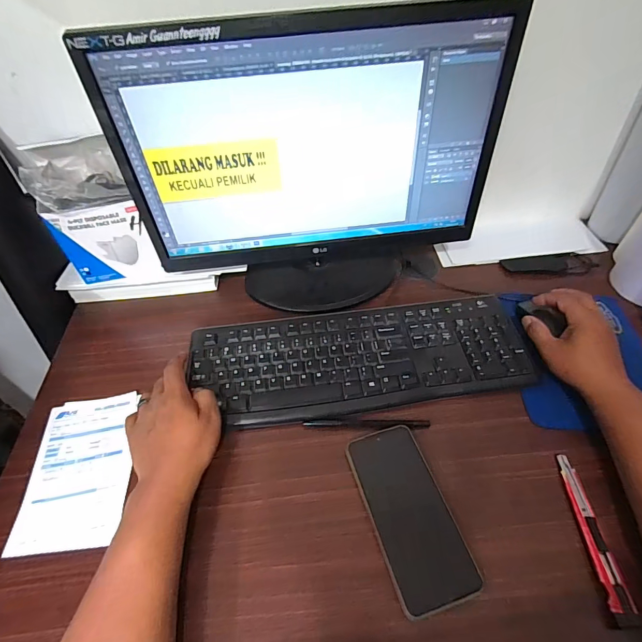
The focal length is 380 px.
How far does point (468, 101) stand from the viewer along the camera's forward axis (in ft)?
1.378

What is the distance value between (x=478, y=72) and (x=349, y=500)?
47.2cm

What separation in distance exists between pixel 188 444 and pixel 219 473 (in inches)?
2.85

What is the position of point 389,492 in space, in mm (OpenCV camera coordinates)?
(71, 177, 391)

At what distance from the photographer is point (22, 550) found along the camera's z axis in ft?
1.255

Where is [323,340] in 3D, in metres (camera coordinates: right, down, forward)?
(0.003, 0.027, 0.510)

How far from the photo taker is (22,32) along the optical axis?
0.421 meters

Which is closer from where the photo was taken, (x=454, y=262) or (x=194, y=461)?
(x=194, y=461)

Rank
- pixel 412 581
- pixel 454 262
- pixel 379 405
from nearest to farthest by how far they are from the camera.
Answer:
pixel 412 581 → pixel 379 405 → pixel 454 262

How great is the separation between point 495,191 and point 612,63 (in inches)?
8.08

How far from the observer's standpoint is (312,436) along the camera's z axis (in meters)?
0.443

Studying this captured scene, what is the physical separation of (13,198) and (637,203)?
0.911 m

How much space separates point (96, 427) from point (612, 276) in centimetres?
78.5

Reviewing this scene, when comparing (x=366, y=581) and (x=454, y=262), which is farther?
(x=454, y=262)

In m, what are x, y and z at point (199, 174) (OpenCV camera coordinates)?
(-0.143, -0.173, 0.445)

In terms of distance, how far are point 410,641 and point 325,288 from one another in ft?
1.394

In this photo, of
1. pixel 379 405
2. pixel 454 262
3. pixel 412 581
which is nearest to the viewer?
pixel 412 581

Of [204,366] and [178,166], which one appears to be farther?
[204,366]

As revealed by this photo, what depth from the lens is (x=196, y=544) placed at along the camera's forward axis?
37.7 centimetres

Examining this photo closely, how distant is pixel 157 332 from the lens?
0.576 metres

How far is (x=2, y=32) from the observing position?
41.7 cm

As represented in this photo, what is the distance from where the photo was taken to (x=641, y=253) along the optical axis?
21.53 inches

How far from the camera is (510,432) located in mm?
437
